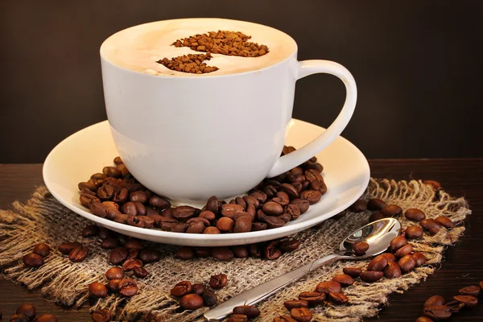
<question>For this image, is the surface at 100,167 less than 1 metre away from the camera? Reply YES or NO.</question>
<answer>YES</answer>
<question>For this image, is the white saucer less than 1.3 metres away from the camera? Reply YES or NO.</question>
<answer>YES</answer>
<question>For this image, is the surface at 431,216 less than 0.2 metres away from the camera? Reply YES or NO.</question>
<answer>NO</answer>
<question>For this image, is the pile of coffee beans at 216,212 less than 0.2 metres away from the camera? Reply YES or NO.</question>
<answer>NO</answer>
